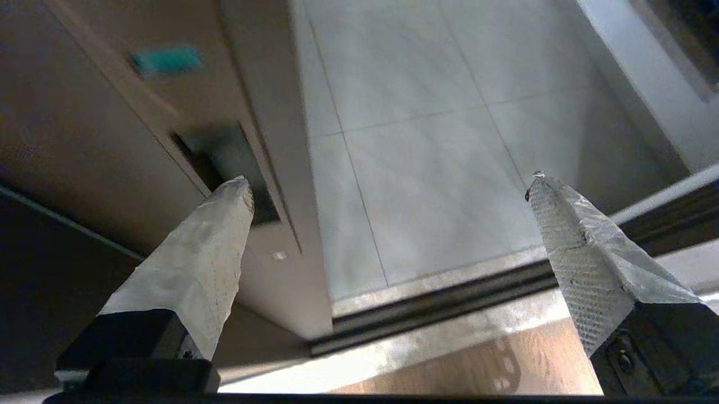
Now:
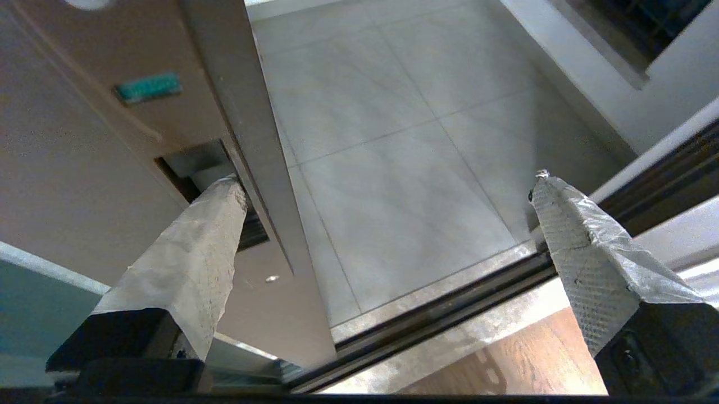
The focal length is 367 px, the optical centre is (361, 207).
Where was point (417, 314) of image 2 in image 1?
[442, 295]
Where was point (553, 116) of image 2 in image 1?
[604, 118]
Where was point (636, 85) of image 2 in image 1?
[704, 96]
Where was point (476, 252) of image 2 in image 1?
[508, 243]
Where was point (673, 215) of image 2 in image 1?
out of view
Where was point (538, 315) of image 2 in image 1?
[561, 313]
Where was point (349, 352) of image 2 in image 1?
[375, 320]
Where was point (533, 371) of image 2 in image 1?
[548, 365]
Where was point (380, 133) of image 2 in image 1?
[427, 112]
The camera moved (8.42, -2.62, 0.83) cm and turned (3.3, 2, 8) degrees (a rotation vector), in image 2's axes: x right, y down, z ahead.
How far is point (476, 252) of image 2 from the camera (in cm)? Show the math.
In image 1: (508, 243)
Lens distortion: small
Without the rotation = (508, 243) rotated by (-3.3, -2, -8) degrees = (499, 244)
Shift in x = 499 - 476 = 23 px
Pixels from centre = 499 - 361 = 138 px
Depth = (focal length * move right - pixels from centre * move ahead) / shift = (367 * 8.42 - 138 * 0.83) / 23 = (3090.14 - 114.54) / 23 = 2975.6 / 23 = 129.4 cm
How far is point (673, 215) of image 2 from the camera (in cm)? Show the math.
In image 1: out of view, so can't triangulate
Depth ≈ 77.5 cm
